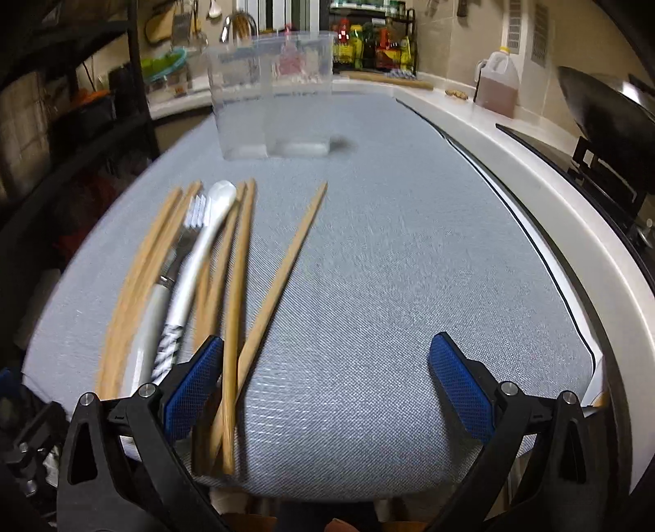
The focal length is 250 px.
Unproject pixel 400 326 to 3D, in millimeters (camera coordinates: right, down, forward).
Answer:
(40, 32, 131)

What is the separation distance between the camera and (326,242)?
0.175 m

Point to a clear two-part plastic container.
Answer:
(272, 94)

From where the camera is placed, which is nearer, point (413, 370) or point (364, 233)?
point (413, 370)

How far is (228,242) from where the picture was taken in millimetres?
172

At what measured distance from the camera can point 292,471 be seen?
0.080 metres

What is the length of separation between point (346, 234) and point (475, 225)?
0.118m

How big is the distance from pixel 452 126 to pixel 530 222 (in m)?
0.225

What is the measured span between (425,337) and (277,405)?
8.4 cm

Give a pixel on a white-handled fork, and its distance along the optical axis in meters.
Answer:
(164, 287), 0.135 meters

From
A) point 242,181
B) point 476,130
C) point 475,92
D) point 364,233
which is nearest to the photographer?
point 364,233

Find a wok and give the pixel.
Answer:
(606, 111)

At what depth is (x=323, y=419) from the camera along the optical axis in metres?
0.098

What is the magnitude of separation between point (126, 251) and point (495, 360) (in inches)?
11.20

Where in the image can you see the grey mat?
(389, 266)

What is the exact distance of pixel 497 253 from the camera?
170mm

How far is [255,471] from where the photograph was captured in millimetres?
79

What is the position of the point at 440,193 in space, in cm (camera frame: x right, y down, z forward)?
(11.3, -7.5, 22.7)

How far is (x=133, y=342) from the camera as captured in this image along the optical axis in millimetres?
108

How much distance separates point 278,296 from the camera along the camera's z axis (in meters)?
0.143

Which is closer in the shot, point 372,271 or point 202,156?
point 372,271
